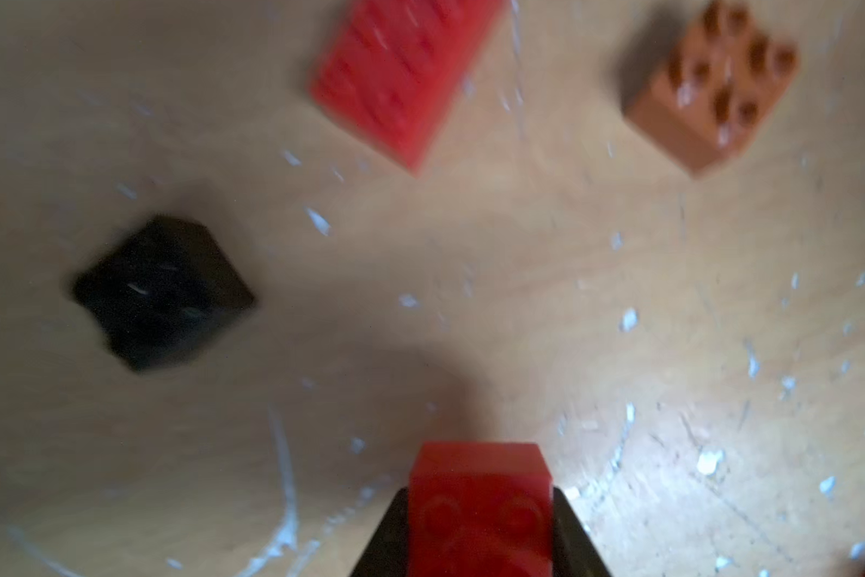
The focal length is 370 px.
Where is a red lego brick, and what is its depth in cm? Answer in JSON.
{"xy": [479, 487], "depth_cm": 7.7}
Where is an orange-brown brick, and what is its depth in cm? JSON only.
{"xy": [711, 94], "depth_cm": 10.2}
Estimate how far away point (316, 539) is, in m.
0.123
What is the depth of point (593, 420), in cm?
12.2
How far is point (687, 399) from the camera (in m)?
0.123
